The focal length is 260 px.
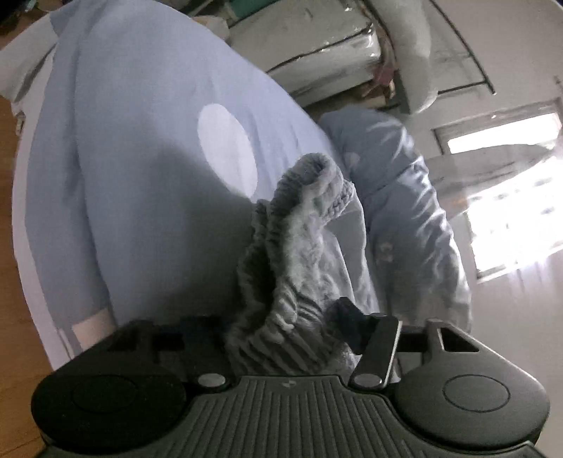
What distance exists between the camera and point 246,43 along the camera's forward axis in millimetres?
694

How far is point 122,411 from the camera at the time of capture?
1.70 inches

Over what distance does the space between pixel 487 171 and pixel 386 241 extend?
857 millimetres

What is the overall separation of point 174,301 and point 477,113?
63.55 inches

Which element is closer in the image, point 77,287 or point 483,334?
point 77,287

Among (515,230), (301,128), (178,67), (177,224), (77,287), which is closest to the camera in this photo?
(77,287)

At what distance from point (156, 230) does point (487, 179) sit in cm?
142.0

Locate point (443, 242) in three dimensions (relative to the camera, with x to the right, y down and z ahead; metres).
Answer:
(0.466, 0.007, 0.710)

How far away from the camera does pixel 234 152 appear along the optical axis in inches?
8.35

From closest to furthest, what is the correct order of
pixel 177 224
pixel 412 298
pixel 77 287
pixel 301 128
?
1. pixel 77 287
2. pixel 177 224
3. pixel 301 128
4. pixel 412 298

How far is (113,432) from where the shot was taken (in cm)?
3.6

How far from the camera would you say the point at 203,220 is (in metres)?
0.159

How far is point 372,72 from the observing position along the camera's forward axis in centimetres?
77.7

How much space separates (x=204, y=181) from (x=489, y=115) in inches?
63.13

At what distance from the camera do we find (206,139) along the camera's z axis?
0.179 m

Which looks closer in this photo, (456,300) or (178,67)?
(178,67)

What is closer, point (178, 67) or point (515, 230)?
point (178, 67)

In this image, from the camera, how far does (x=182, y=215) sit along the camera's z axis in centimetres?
14.4

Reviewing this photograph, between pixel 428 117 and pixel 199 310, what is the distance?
4.845ft

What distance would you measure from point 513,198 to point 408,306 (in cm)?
111.3

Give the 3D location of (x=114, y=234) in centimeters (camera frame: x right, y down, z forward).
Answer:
(-8.2, -0.3, 10.3)

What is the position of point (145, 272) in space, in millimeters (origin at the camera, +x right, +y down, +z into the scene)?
(-70, 16, 114)

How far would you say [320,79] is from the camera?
77.9 cm
